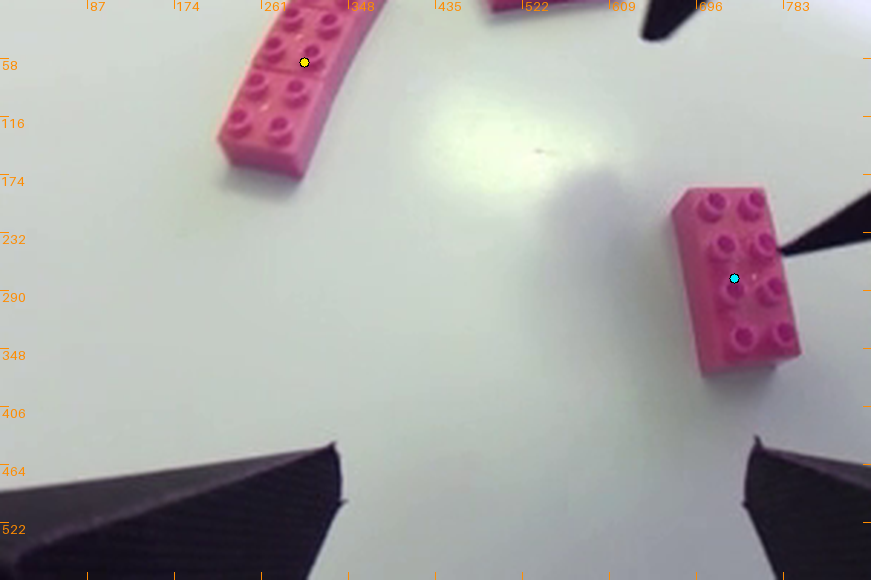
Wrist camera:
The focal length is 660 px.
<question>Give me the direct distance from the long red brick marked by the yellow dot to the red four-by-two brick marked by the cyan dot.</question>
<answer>16.8 cm</answer>
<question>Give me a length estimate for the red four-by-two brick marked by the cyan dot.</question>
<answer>6.2 cm</answer>
